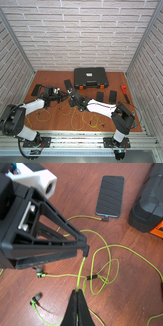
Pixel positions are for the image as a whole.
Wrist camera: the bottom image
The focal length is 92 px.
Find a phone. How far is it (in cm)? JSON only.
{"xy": [110, 195], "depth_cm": 27.4}
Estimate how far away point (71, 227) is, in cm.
11.7
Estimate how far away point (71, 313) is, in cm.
6.4
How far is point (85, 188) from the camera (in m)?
0.307
